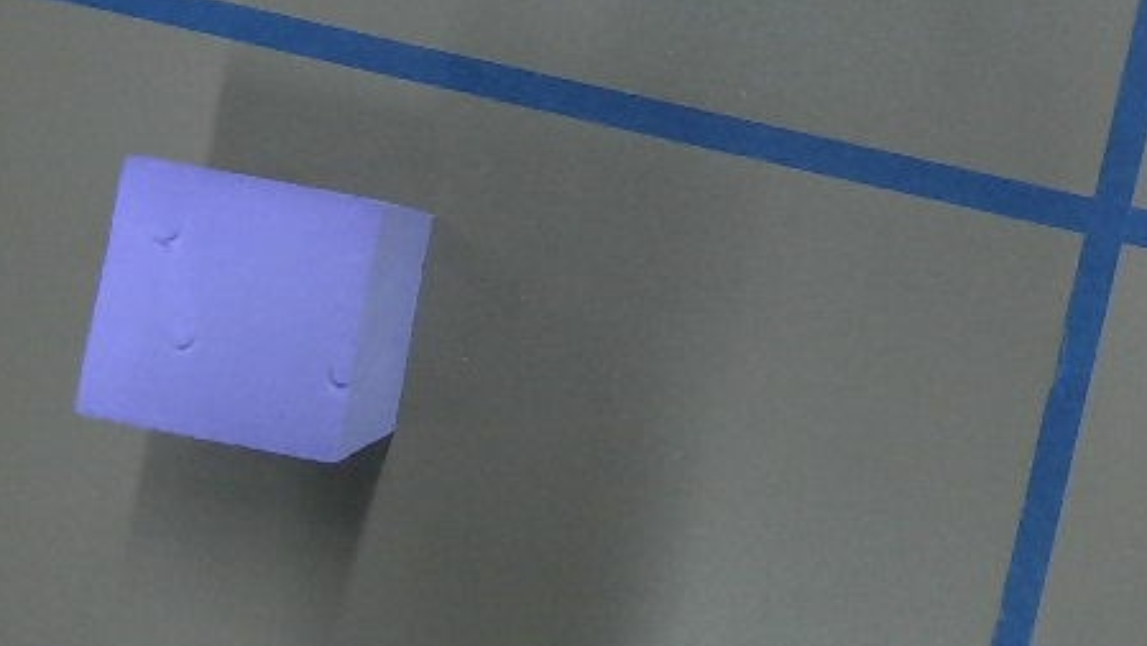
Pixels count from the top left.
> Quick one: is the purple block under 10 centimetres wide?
yes
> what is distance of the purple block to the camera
About 26.5 centimetres.
